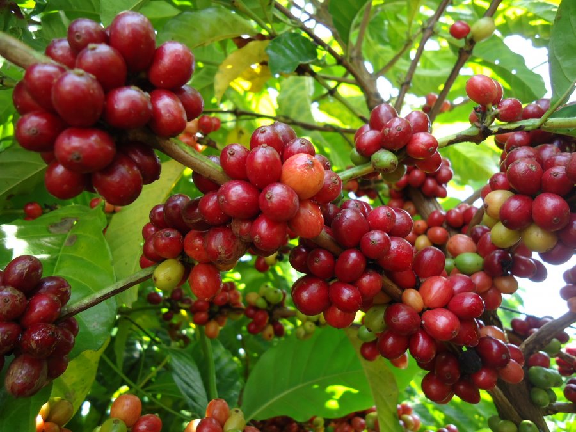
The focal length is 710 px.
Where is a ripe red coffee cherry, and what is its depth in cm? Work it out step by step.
Location: (84, 149)
Opposite edges: (54, 148), (115, 150)
Size in pixels = √((115 − 54)² + (150 − 148)²) = 61 px
Physical size ≈ 1.4 cm
Distance = focal length × physical size ÷ size in pixels = 710 × 1.4 ÷ 61 = 16.3 cm
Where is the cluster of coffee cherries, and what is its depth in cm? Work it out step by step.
Location: (104, 105)
Opposite edges: (47, 188), (154, 32)
Size in pixels = √((154 − 47)² + (188 − 32)²) = 189 px
Physical size ≈ 4.4 cm
Distance = focal length × physical size ÷ size in pixels = 710 × 4.4 ÷ 189 = 16.5 cm
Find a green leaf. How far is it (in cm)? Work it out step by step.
Location: (134, 224)
Opposite edges: (118, 303), (167, 161)
Size in pixels = √((167 − 118)² + (303 − 161)²) = 150 px
Physical size ≈ 5.7 cm
Distance = focal length × physical size ÷ size in pixels = 710 × 5.7 ÷ 150 = 27.0 cm
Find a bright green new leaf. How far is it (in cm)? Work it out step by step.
Location: (307, 379)
Opposite edges: (244, 391), (362, 368)
Size in pixels = √((362 − 244)² + (391 − 368)²) = 120 px
Physical size ≈ 5.4 cm
Distance = focal length × physical size ÷ size in pixels = 710 × 5.4 ÷ 120 = 32.0 cm
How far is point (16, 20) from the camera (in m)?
0.251
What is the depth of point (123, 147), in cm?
17.1
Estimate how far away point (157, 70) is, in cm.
17.2
